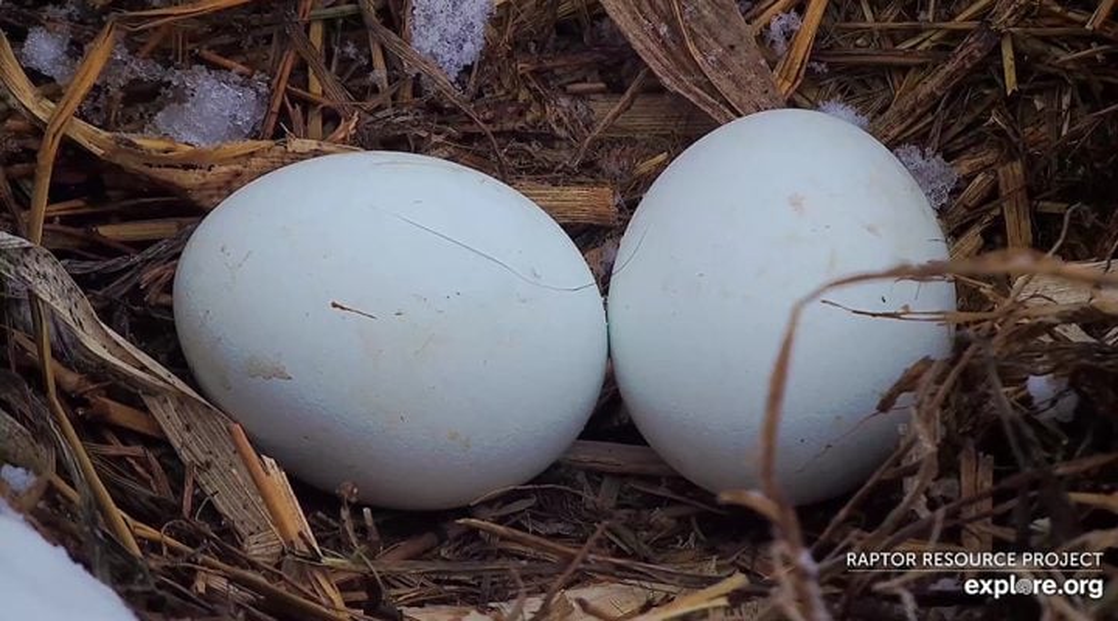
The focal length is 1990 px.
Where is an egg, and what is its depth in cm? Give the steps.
Position in the image: (395, 326)
Edge pixels: (180, 267), (600, 385)
Span in pixels = sqrt((600 - 180)^2 + (385 - 267)^2) = 436 px
Physical span: about 7.3 cm
Depth = focal length * physical span / span in pixels = 1990 * 7.3 / 436 = 33.3 cm
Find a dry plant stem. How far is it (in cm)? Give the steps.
Position in the image: (38, 306)
Edge pixels: (93, 41), (126, 548)
Span in pixels = sqrt((126 - 93)^2 + (548 - 41)^2) = 508 px
Physical span: about 9.1 cm
Depth = focal length * physical span / span in pixels = 1990 * 9.1 / 508 = 35.6 cm
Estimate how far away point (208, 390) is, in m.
0.34
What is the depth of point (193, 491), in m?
0.34
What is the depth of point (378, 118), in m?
0.39
